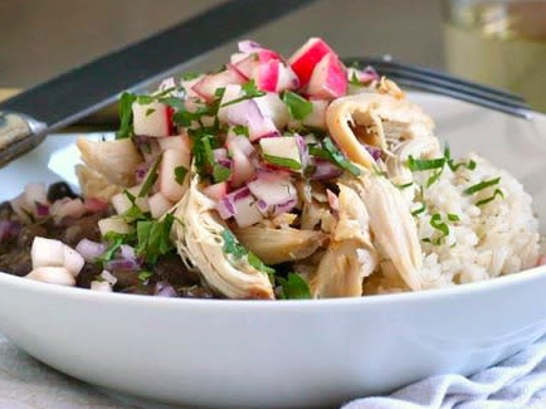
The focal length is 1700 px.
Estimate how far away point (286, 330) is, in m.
0.444
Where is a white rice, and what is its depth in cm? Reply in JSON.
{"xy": [474, 225], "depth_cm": 53.6}
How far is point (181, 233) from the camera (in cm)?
48.4
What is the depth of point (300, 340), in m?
0.447
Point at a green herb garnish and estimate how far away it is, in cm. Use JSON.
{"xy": [126, 116], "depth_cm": 54.2}
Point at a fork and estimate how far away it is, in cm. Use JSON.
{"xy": [445, 86], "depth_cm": 63.4}
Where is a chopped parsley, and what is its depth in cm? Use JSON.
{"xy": [154, 238], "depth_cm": 49.4}
